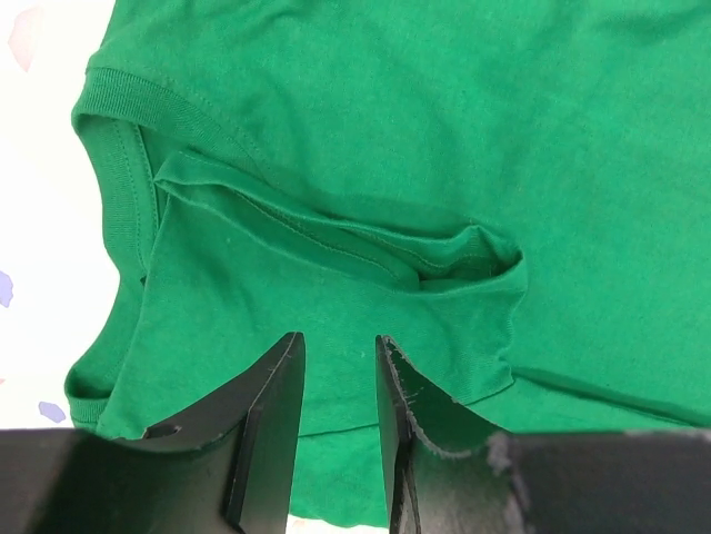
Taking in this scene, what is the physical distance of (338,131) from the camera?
188mm

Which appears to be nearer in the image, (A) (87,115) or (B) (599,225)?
(A) (87,115)

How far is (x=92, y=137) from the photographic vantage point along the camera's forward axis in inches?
7.27

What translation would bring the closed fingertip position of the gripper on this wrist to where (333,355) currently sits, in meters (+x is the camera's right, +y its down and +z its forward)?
(-0.006, 0.018, 0.067)

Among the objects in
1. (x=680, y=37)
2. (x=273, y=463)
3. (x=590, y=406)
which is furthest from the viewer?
(x=590, y=406)

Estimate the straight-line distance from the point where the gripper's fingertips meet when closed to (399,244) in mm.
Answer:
61

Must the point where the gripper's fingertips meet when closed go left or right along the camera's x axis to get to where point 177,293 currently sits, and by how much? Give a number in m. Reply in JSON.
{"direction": "left", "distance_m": 0.079}

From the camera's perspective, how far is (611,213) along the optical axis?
0.648ft

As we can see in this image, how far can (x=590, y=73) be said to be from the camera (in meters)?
0.180

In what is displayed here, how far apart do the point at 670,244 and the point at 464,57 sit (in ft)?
0.428

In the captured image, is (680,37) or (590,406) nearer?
(680,37)

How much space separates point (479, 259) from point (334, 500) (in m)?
0.159

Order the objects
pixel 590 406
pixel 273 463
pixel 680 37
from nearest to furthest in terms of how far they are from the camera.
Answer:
1. pixel 273 463
2. pixel 680 37
3. pixel 590 406

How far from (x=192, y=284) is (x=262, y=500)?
0.461ft

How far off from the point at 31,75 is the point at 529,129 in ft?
0.705

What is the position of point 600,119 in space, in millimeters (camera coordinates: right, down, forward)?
(103, -65, 185)

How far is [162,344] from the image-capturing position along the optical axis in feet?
0.696

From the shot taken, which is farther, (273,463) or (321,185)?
(321,185)

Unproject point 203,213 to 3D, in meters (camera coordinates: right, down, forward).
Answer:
(-0.071, -0.026, 0.194)

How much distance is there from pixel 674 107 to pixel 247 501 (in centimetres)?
22.0

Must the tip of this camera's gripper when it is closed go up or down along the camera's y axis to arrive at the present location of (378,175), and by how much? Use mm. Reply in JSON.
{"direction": "up", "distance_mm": 67}

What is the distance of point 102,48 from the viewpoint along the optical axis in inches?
6.73

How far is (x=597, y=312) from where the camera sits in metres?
0.212

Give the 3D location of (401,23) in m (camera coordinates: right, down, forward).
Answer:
(0.016, -0.100, 0.175)

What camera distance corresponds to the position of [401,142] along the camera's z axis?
0.620ft

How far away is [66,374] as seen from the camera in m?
0.228

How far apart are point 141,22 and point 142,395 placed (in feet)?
0.561
